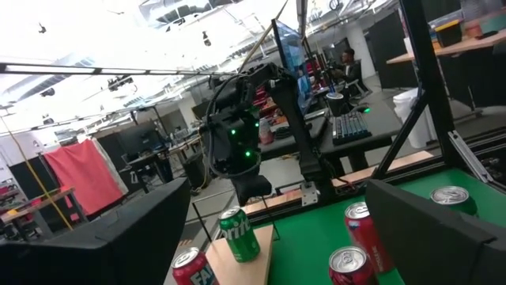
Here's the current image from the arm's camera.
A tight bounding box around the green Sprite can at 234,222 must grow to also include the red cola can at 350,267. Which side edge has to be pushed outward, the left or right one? right
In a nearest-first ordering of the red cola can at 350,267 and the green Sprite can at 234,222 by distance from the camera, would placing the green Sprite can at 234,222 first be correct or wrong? wrong
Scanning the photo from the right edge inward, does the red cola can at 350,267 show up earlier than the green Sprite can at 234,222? yes
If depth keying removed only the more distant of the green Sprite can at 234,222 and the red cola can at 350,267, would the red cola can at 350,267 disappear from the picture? no
